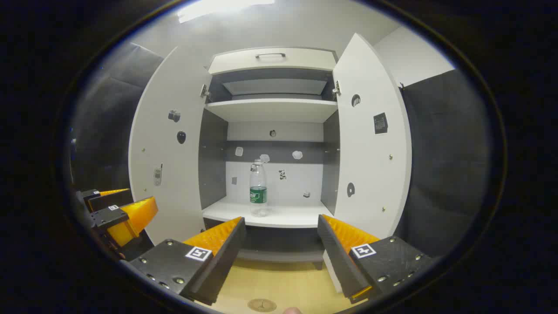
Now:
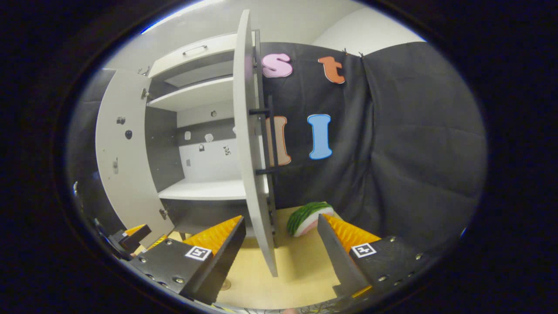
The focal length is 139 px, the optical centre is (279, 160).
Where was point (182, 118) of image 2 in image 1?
[235, 131]
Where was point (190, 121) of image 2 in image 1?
[243, 136]
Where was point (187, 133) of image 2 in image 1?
[239, 149]
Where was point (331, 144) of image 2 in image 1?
hidden
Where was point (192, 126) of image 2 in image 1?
[245, 142]
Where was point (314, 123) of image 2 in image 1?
hidden
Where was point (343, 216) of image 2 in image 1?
hidden
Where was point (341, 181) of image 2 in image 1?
hidden
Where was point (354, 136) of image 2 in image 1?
hidden
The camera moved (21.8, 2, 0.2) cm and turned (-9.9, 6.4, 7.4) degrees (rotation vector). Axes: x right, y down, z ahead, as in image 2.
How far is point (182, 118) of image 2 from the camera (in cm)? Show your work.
In image 1: (235, 131)
Lens distortion: too large to triangulate
Estimated depth ≈ 63.0 cm
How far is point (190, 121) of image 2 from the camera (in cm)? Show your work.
In image 1: (243, 136)
Lens distortion: too large to triangulate
Estimated depth ≈ 64.0 cm
